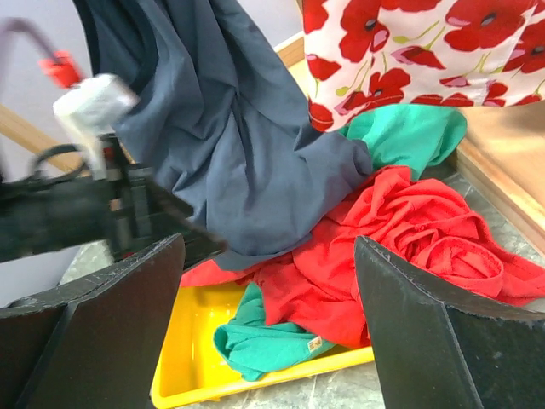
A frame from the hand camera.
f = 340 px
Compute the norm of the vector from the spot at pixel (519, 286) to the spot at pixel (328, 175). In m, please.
0.216 meters

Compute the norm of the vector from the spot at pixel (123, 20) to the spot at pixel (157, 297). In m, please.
0.377 meters

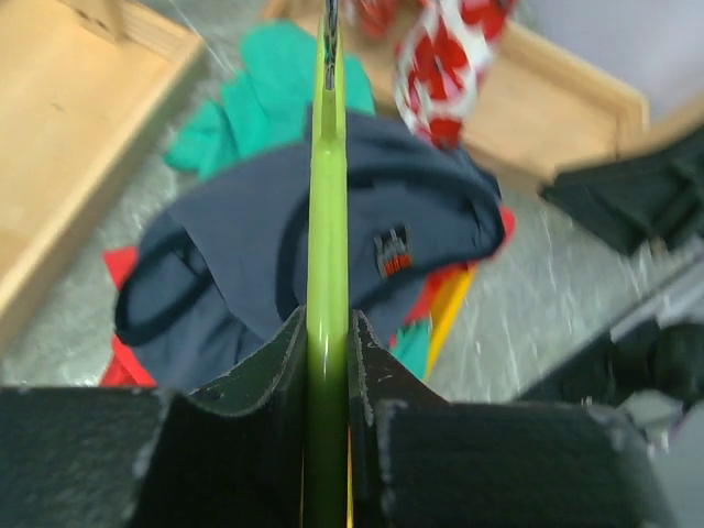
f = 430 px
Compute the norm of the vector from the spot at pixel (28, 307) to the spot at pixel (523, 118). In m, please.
0.660 meters

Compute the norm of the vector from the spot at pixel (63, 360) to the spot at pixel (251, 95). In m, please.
0.343 meters

